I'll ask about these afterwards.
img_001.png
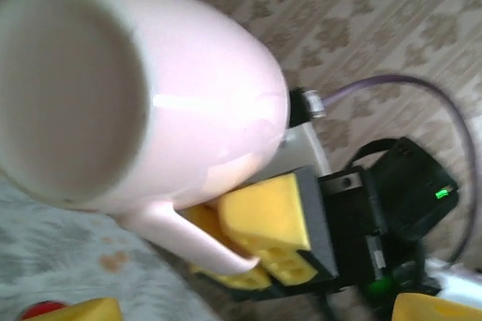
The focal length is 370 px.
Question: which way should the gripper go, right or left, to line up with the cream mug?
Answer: left

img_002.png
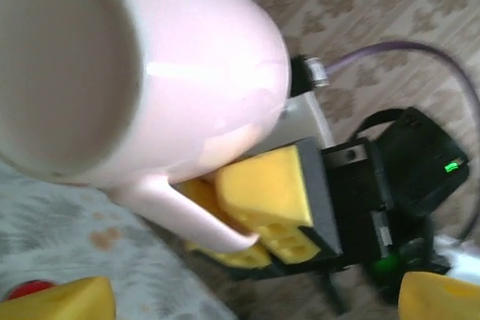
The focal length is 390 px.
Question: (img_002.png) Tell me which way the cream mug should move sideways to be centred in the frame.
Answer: right

